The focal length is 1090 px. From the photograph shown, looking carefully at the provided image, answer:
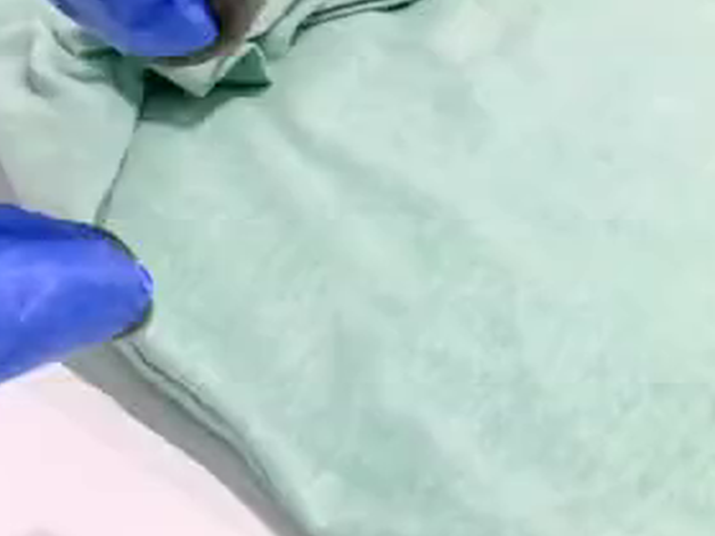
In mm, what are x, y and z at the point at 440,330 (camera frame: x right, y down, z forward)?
(14, 12, 192)

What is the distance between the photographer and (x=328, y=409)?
178 mm

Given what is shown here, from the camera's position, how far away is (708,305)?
0.670ft

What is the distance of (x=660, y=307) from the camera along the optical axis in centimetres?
20.2

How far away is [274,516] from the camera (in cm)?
16.8

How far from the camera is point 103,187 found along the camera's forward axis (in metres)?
0.22

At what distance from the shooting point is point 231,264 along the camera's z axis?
0.21m

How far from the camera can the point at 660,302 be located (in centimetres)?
20.4

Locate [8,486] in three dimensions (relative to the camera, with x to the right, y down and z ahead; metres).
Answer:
(-0.055, 0.038, 0.168)

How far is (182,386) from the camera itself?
0.18m

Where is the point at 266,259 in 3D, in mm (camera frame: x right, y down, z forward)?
(-17, -2, 207)

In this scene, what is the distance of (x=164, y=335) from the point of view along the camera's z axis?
7.48 inches
